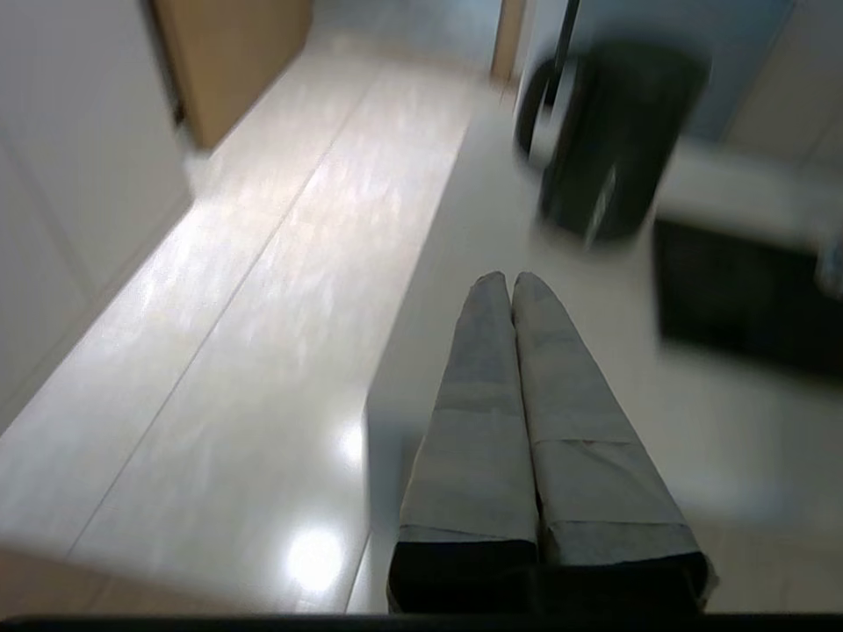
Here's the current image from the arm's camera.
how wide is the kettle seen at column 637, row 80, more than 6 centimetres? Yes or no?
Yes

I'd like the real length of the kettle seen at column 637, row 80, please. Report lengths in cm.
I make the kettle seen at column 637, row 80 about 21.5 centimetres.

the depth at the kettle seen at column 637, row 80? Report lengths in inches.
Somewhere near 22.0 inches.

